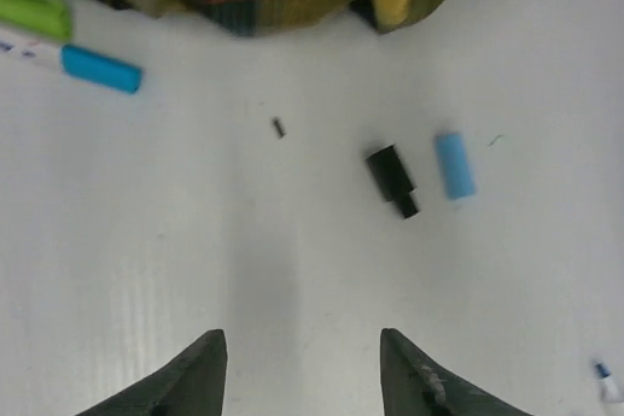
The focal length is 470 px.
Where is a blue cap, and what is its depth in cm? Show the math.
Location: (82, 63)
Opposite edges: (61, 57), (139, 82)
Size in pixels = sqrt((139 - 61)^2 + (82 - 57)^2) = 82 px
Physical size ≈ 3.2 cm
Depth = focal length * physical size / size in pixels = 470 * 3.2 / 82 = 18.3 cm
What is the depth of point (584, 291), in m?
0.240
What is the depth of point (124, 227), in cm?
20.8
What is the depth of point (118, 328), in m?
0.209
